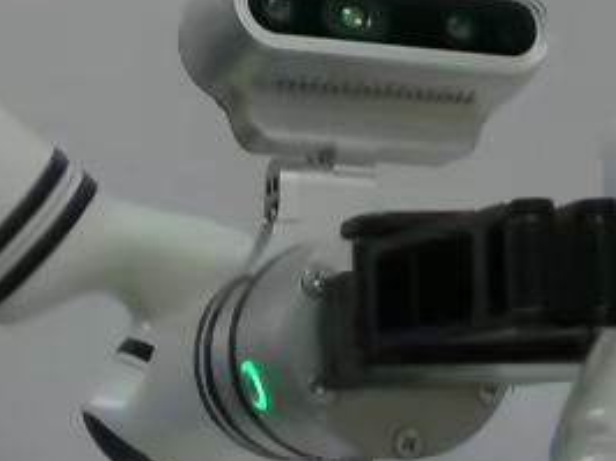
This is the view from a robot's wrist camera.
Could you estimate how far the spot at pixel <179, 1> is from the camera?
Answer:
around 29.9 inches
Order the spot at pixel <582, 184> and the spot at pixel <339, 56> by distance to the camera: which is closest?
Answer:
the spot at pixel <339, 56>
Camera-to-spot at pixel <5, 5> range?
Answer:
around 29.2 inches
